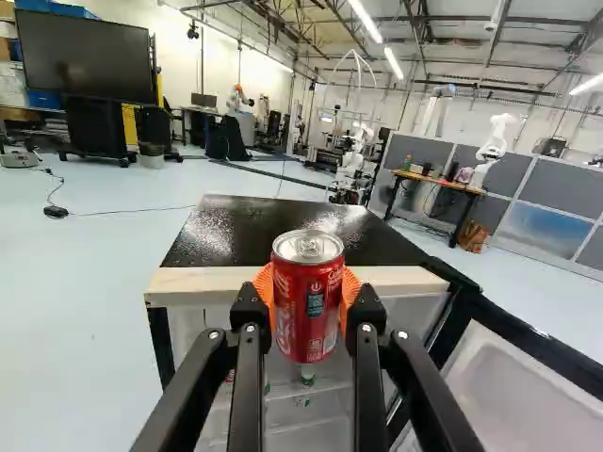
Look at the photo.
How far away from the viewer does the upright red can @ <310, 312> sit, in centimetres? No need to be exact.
Approx. 17 centimetres
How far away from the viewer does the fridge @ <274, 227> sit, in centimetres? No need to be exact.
Approx. 48 centimetres
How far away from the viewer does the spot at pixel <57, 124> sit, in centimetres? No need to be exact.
Approx. 368 centimetres
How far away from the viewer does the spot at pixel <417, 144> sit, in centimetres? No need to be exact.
Approx. 313 centimetres
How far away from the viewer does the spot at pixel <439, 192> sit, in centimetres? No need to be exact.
Approx. 321 centimetres
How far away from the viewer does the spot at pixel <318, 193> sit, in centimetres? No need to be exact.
Approx. 403 centimetres
